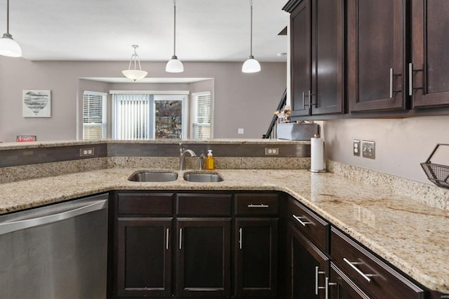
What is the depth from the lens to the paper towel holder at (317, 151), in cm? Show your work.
Edge pixels: (317, 135), (317, 172)
Actual span across the line of sight ≈ 32.7 cm
Span in the image = 172 − 135 = 37 px
Focal length ≈ 250 px
Depth = focal length × actual span / span in the image = 250 × 32.7 / 37 = 220.9 cm
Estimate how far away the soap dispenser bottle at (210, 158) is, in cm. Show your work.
Edge pixels: (209, 149), (210, 170)
Actual span across the line of sight ≈ 19.4 cm
Span in the image = √((210 − 209)² + (170 − 149)²) = 21 px
Depth = focal length × actual span / span in the image = 250 × 19.4 / 21 = 231.0 cm
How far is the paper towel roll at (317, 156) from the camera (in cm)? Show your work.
Edge pixels: (317, 137), (317, 172)
Actual span across the line of sight ≈ 31.1 cm
Span in the image = 172 − 137 = 35 px
Depth = focal length × actual span / span in the image = 250 × 31.1 / 35 = 222.1 cm
